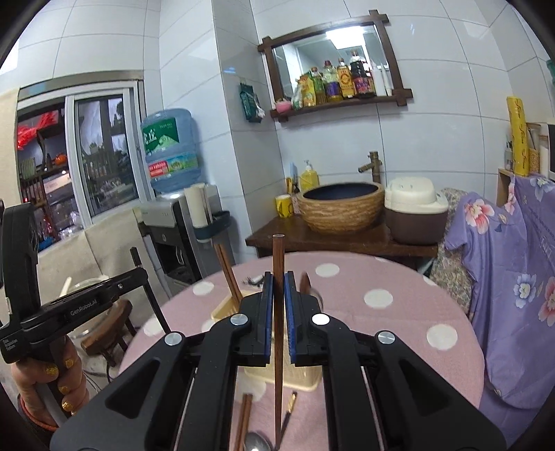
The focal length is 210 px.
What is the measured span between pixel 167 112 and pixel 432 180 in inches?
51.68

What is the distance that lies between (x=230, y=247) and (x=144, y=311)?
638 millimetres

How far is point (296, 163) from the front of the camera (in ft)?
3.957

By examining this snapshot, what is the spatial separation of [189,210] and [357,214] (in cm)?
66.1

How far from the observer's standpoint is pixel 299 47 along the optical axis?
0.906 m

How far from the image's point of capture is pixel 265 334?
0.238ft

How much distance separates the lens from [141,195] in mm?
997

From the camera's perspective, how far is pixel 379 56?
0.733m

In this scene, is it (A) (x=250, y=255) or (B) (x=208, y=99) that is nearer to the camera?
(B) (x=208, y=99)

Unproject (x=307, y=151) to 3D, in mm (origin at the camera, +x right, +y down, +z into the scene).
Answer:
(164, -408, 1146)

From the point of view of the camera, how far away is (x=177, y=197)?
832 mm

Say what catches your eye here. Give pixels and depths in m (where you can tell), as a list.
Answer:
- spoon (258, 442)
- brown chopstick (278, 253): 0.127 m

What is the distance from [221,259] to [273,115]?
3.421ft

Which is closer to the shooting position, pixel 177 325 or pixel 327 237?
pixel 177 325

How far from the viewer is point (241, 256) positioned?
1.120m

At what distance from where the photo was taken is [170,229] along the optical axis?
855 mm

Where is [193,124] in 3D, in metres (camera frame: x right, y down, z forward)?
(-0.431, -0.507, 0.947)

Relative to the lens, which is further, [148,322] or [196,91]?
[196,91]
